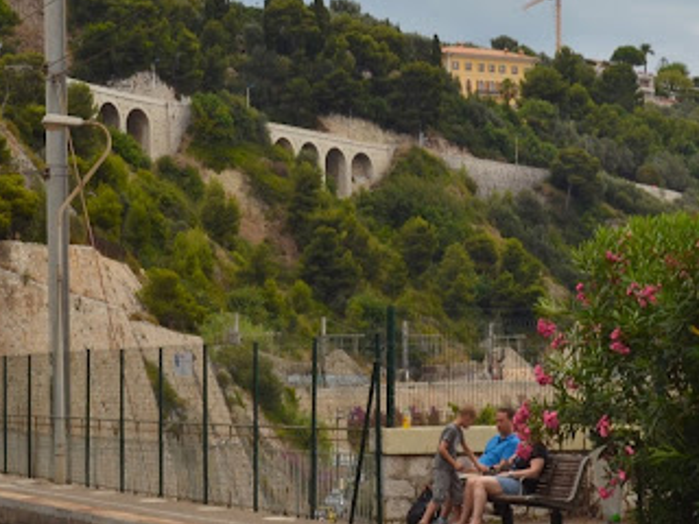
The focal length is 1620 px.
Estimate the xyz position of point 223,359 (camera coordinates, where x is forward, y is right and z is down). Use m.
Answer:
(19.52, -1.51, 1.17)

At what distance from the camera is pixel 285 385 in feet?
61.0

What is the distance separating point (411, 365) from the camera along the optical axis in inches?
717

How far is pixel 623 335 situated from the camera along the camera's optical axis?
13.8 metres

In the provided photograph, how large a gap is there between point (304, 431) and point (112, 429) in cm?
676

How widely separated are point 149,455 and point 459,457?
7.56 m

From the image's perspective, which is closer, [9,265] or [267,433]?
[267,433]

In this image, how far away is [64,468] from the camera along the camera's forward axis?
79.0ft

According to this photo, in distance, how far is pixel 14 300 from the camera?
7549 centimetres

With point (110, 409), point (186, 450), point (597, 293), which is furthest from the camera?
point (110, 409)

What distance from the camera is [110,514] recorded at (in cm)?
1687

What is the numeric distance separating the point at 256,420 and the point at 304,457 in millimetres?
931

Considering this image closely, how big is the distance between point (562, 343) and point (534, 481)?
1408 millimetres

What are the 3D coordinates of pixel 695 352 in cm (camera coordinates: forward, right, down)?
(1311, 280, 73)

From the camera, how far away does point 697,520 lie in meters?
13.4

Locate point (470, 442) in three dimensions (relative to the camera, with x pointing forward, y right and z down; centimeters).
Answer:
(1933, 144, 214)

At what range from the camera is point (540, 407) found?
15019mm

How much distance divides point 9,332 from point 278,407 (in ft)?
194

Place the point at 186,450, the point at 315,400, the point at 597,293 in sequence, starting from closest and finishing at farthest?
the point at 597,293 < the point at 315,400 < the point at 186,450

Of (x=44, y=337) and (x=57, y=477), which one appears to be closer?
(x=57, y=477)

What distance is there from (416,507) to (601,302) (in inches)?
108

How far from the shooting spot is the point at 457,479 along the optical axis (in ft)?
49.8

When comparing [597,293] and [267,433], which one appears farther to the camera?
[267,433]
